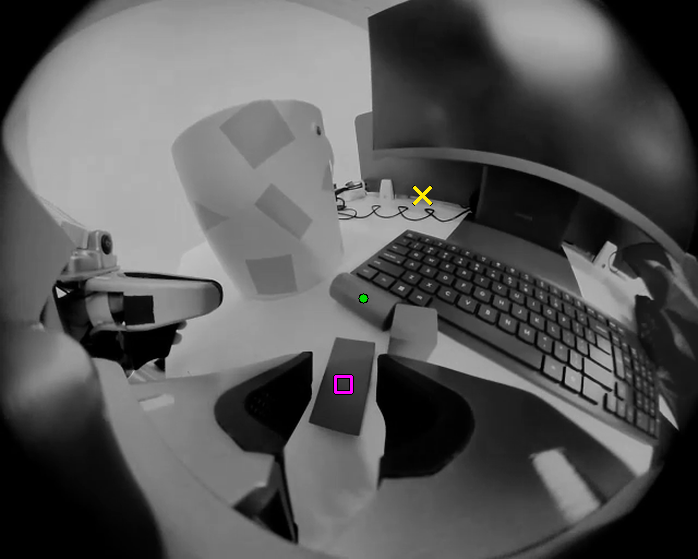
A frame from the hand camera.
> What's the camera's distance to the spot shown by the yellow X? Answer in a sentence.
The spot shown by the yellow X sits about 38.6 centimetres away.
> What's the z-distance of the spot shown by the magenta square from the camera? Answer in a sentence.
The camera is 7.3 centimetres from the spot shown by the magenta square.
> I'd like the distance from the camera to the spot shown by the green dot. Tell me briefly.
Roughly 13.2 centimetres from the viewpoint.
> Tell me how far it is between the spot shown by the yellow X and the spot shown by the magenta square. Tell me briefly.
approx 45.5 centimetres
